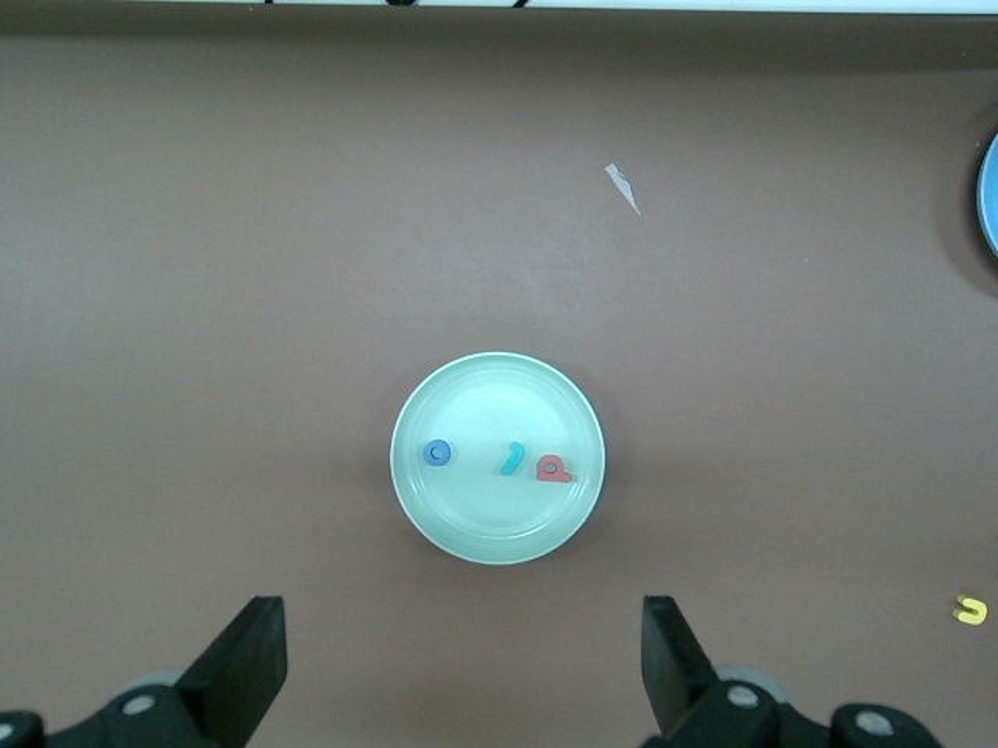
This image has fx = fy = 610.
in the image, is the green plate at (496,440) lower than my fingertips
no
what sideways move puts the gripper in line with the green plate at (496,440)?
0.3 cm to the right
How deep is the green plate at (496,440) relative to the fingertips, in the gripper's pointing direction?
41.0 cm
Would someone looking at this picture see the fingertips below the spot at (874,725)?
no
